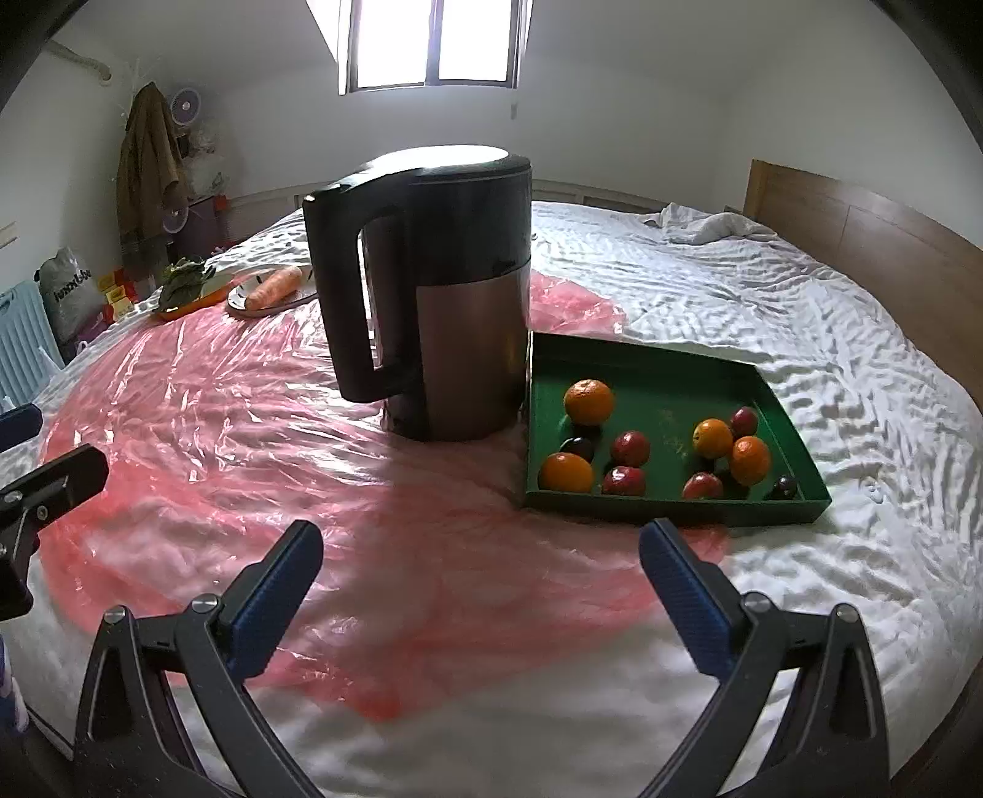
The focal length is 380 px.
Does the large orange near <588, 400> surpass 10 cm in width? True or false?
false
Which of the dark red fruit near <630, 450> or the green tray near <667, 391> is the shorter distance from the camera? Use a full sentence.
For the dark red fruit near <630, 450> versus the green tray near <667, 391>, closer to the camera is the dark red fruit.
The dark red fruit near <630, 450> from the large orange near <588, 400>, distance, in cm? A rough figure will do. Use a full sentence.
A string stretched from the dark red fruit near <630, 450> to the large orange near <588, 400> would measure 6 cm.
